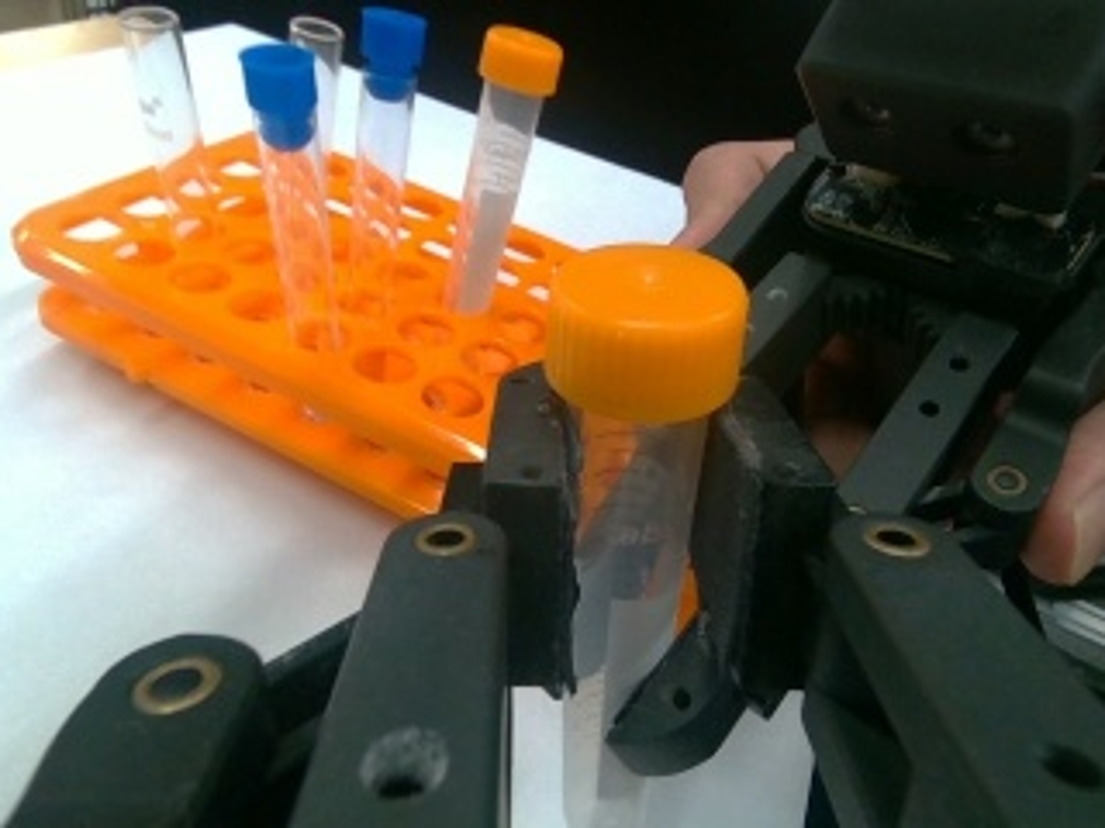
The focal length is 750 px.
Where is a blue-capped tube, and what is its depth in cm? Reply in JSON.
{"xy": [277, 63], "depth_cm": 16.4}
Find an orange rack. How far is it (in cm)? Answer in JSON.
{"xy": [374, 408], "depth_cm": 20.3}
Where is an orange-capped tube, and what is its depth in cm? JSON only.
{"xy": [647, 301], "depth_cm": 8.0}
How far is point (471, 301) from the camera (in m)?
0.24
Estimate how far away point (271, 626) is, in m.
0.20
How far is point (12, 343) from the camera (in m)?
0.26
